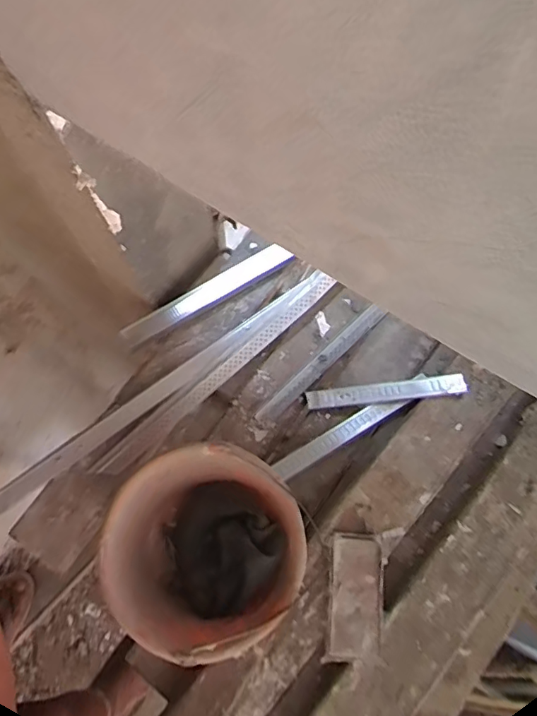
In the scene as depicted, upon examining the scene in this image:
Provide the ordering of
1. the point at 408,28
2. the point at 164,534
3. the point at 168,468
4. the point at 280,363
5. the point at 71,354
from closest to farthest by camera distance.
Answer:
the point at 408,28 < the point at 168,468 < the point at 164,534 < the point at 280,363 < the point at 71,354

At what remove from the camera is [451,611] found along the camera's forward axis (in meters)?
0.756

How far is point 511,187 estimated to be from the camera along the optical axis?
0.710 ft

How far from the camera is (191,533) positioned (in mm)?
735

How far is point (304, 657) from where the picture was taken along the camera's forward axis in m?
0.742

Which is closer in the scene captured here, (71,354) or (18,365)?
(18,365)

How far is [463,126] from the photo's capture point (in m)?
0.205

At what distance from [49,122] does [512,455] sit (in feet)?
2.544

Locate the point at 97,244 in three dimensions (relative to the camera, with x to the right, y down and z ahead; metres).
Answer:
(-0.292, -0.193, 0.867)

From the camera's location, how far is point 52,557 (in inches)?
31.63

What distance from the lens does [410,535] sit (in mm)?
806

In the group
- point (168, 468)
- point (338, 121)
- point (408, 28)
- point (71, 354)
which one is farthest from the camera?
point (71, 354)

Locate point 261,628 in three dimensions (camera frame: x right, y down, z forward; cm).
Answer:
(-0.9, 32.1, 62.6)

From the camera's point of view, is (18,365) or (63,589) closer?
(63,589)

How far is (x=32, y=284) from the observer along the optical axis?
1749mm

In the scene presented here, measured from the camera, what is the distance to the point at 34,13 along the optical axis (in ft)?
1.060

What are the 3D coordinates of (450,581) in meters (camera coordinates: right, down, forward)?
(0.257, 0.316, 0.750)

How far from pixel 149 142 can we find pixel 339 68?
0.675ft

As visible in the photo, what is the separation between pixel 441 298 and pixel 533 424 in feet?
1.991

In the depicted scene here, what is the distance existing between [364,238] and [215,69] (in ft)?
0.410

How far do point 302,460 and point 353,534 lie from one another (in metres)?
0.131

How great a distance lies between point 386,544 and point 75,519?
478 mm
